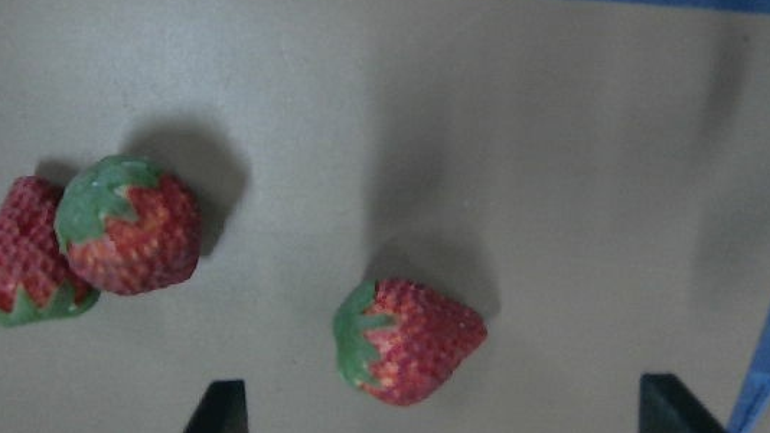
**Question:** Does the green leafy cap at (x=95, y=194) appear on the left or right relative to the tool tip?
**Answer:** Hmm, left.

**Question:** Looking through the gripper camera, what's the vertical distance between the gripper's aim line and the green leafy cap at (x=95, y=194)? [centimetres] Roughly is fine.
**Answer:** The green leafy cap at (x=95, y=194) is 5 cm up.

